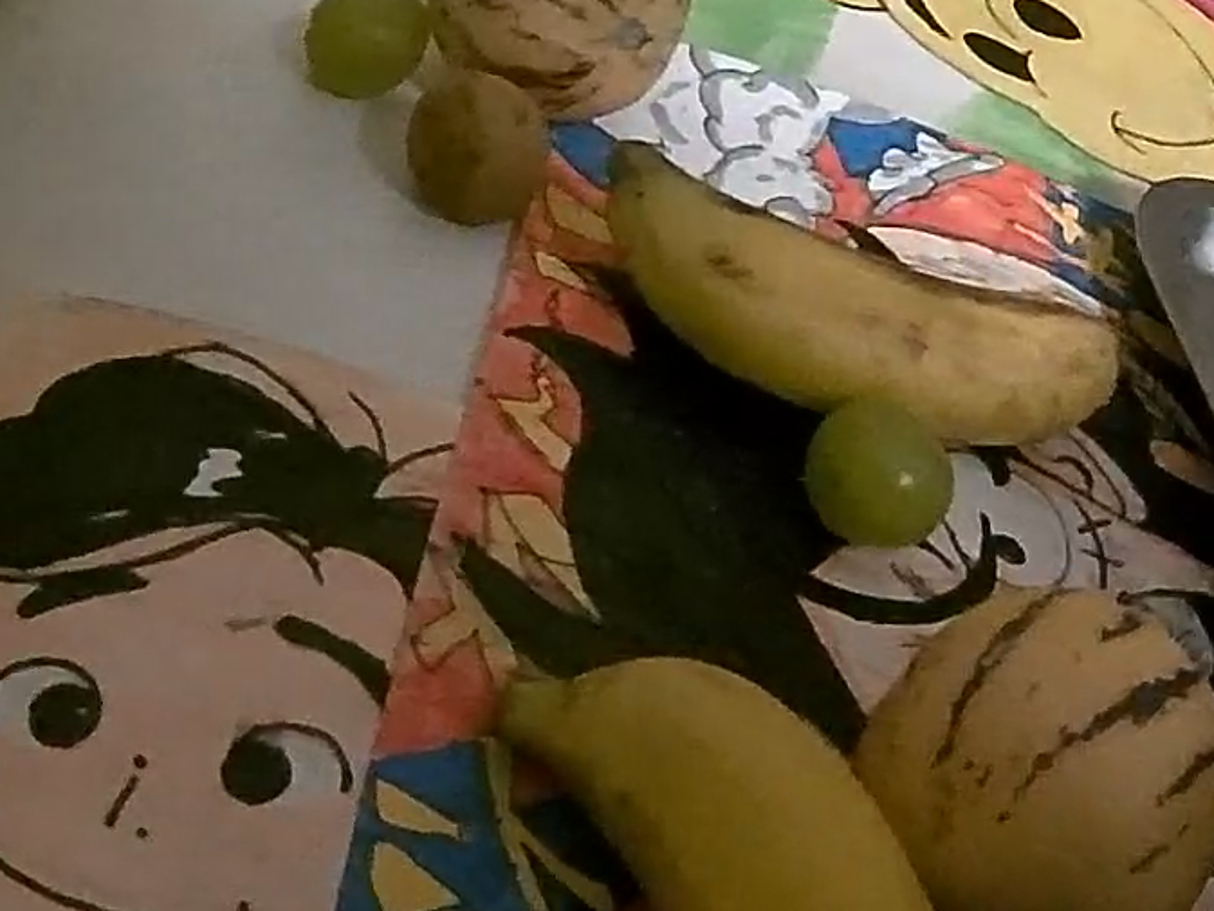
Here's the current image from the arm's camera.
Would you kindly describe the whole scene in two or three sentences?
Two bananas, two green grapes, a small round brown fruit and two larger yellowish fruits with dark streaks are spread over a colourful illustrated surface. The drawings underneath show cartoon faces, including one with black hair, along with red, blue and yellow patterns. Part of the surface at the upper left is plain and pale.

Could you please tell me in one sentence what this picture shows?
Several pieces of fruit, including bananas and green grapes, are lying on a surface decorated with colourful cartoon-style drawings.

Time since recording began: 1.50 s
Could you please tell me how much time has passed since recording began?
1.50 s

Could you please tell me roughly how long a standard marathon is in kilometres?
About 42 kilometres

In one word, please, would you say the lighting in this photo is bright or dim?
Dim

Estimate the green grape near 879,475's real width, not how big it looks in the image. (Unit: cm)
2.6 centimeters

